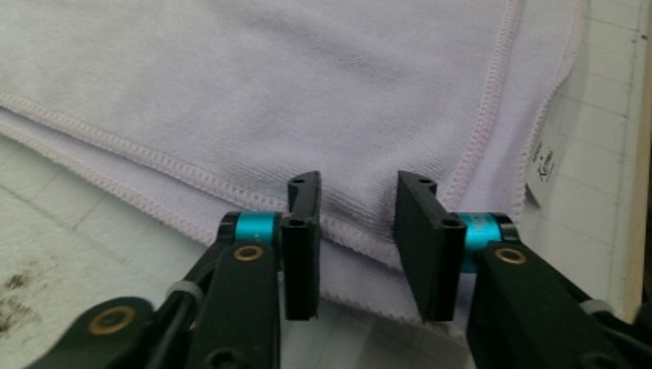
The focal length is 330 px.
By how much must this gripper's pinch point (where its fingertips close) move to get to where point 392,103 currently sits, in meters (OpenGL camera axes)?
(0.015, 0.037, -0.010)

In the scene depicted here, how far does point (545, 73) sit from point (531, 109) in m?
0.031

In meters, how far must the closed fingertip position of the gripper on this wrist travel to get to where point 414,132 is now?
0.032

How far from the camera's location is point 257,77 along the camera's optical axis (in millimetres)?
134

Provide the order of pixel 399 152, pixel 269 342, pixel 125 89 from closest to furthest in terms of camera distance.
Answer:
pixel 269 342
pixel 399 152
pixel 125 89

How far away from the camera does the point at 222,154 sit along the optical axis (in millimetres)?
109

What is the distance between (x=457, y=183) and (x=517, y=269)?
0.126 ft

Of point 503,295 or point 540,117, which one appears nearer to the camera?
point 503,295

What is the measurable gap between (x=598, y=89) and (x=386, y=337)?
0.453 ft

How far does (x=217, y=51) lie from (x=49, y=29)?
0.286ft

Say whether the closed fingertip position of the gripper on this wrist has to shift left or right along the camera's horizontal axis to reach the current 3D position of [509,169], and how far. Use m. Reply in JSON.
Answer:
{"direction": "right", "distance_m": 0.046}

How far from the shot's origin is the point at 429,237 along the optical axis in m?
0.072

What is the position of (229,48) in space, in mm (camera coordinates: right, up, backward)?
(-42, 60, -145)

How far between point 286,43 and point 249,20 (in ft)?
0.081

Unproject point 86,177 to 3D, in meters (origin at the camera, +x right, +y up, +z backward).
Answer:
(-0.090, 0.003, -0.124)

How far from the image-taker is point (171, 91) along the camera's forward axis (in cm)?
13.1

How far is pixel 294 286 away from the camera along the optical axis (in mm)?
74

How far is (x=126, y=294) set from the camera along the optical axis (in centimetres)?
10.5

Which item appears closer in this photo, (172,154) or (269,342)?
(269,342)

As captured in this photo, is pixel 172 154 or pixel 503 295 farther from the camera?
pixel 172 154

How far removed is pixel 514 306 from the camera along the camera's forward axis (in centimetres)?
5.6

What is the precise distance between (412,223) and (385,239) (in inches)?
0.56

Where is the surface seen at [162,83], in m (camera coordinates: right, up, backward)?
(-0.066, 0.041, -0.134)

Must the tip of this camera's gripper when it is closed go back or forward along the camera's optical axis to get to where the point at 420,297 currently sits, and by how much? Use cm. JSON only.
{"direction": "back", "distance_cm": 3.6}

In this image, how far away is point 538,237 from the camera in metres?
0.111

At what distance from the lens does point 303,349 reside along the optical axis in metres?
0.096

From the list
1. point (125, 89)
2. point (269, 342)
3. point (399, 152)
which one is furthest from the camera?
point (125, 89)
